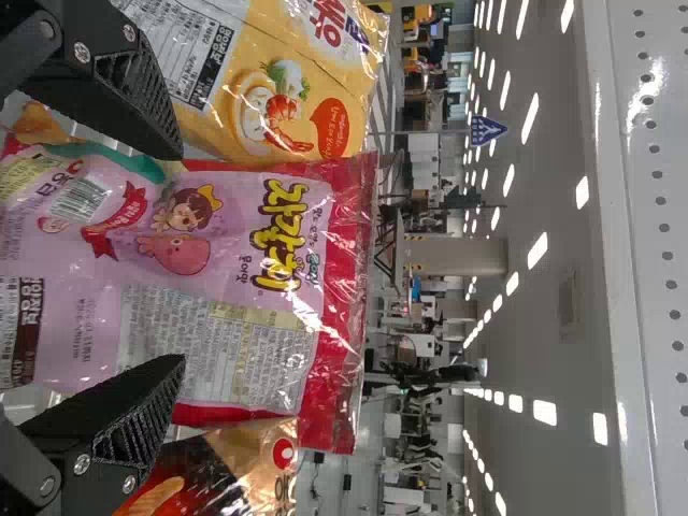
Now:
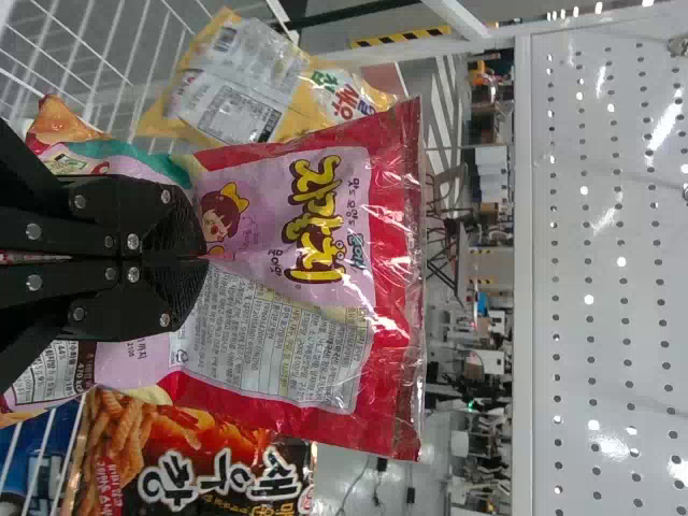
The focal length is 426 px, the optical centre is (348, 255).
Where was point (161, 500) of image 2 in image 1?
out of view
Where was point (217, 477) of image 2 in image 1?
out of view
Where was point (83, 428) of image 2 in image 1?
out of view
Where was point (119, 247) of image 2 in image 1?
moved
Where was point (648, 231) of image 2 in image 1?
out of view
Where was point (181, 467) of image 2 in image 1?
out of view
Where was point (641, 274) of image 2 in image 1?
out of view
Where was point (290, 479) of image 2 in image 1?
out of view
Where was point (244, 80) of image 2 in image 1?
out of view
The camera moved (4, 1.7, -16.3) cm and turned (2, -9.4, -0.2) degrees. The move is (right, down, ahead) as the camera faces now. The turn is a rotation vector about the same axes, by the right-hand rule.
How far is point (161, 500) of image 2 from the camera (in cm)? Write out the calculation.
In image 1: out of view, so can't triangulate
Depth by eye ≈ 33.0 cm
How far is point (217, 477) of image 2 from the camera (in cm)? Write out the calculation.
In image 1: out of view, so can't triangulate
Depth by eye ≈ 33.4 cm
